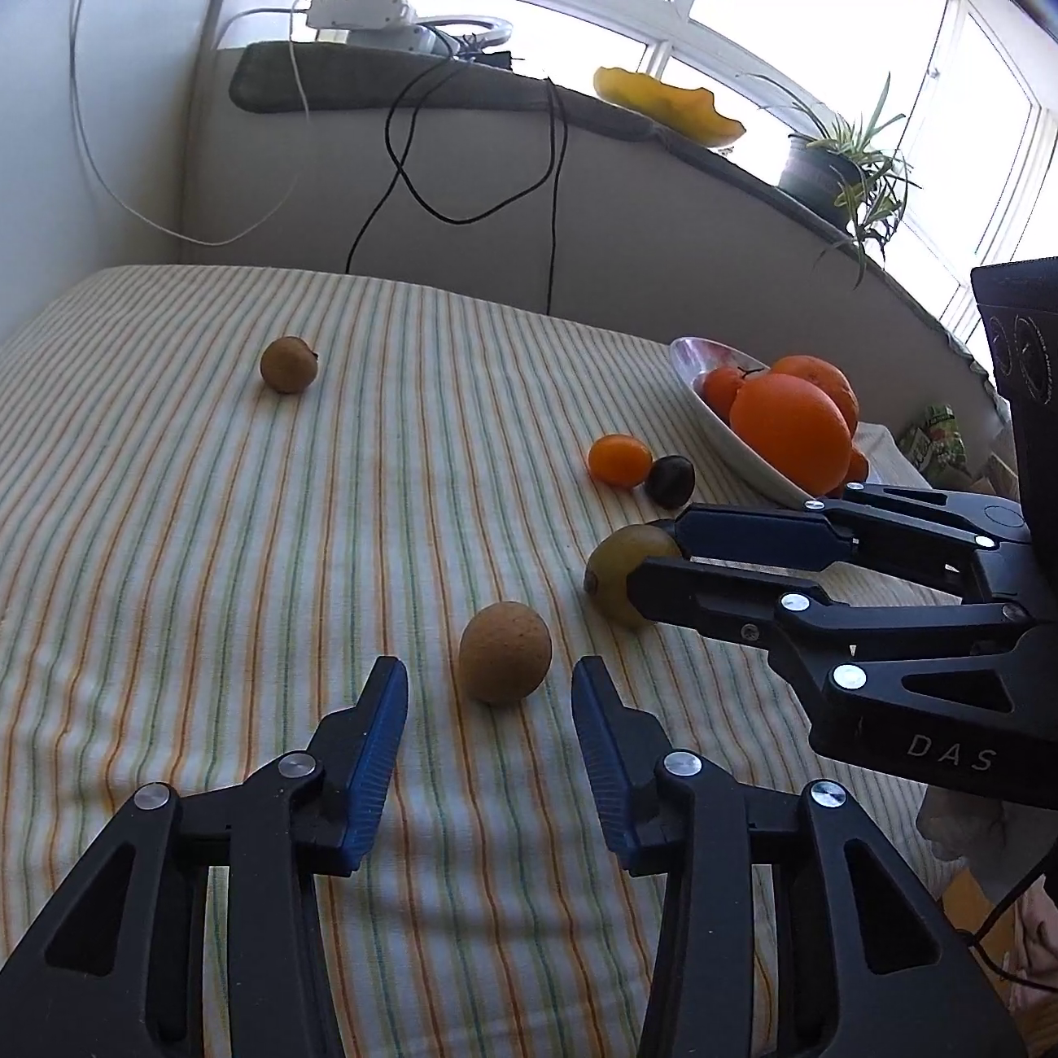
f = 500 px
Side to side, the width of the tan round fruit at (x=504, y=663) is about 1.0 inches.
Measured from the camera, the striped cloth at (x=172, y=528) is 5.5 inches away.
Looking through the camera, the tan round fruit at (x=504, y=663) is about 4.9 inches away.
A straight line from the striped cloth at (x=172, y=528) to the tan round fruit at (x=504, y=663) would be 4.5 inches long.
